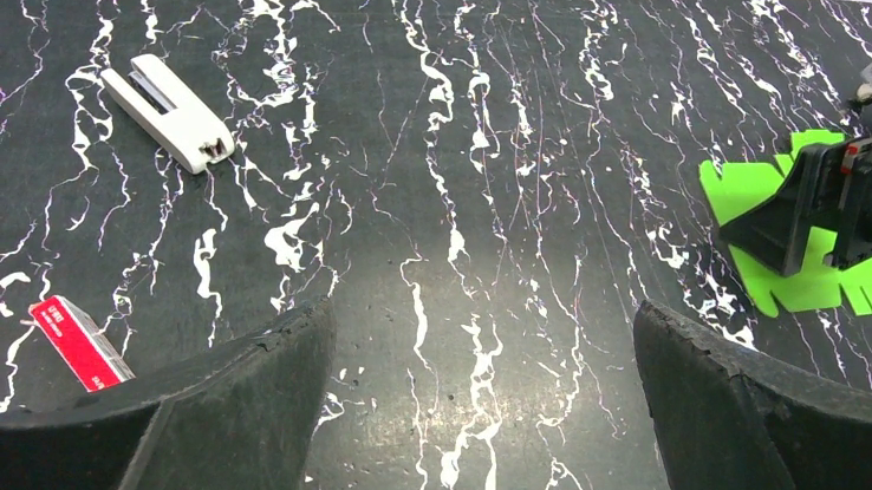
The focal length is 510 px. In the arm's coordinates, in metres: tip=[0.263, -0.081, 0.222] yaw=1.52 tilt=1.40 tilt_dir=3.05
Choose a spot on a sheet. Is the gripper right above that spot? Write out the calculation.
Sheet: at (804, 292)
Where the gripper would land: (411, 433)
Gap right in the image ≈ 0.339 m
Gap up in the image ≈ 0.133 m
Image right, in the arm's axes = (cos(yaw), sin(yaw)) = (cos(1.52), sin(1.52)) = (0.051, 0.999)
Image up, in the arm's axes = (-sin(yaw), cos(yaw)) = (-0.999, 0.051)
Move = gap right * image right + gap up * image up = 0.339 * (0.051, 0.999) + 0.133 * (-0.999, 0.051) = (-0.116, 0.345) m
Goal = tip + move = (0.263, -0.081) + (-0.116, 0.345) = (0.147, 0.264) m
Distance to move = sqrt((-0.116)^2 + 0.345^2) = 0.364 m
Lined up (within 0.02 m)? 0.364 >= 0.02, so no
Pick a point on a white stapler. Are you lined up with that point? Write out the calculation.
White stapler: at (170, 111)
Where the gripper would land: (411, 433)
Gap right in the image ≈ -0.195 m
Gap up in the image ≈ 0.209 m
Image right, in the arm's axes = (cos(yaw), sin(yaw)) = (cos(1.52), sin(1.52)) = (0.051, 0.999)
Image up, in the arm's axes = (-sin(yaw), cos(yaw)) = (-0.999, 0.051)
Move = gap right * image right + gap up * image up = -0.195 * (0.051, 0.999) + 0.209 * (-0.999, 0.051) = (-0.219, -0.184) m
Goal = tip + move = (0.263, -0.081) + (-0.219, -0.184) = (0.044, -0.265) m
Distance to move = sqrt((-0.219)^2 + (-0.184)^2) = 0.286 m
Lined up (within 0.02 m)? 0.286 >= 0.02, so no
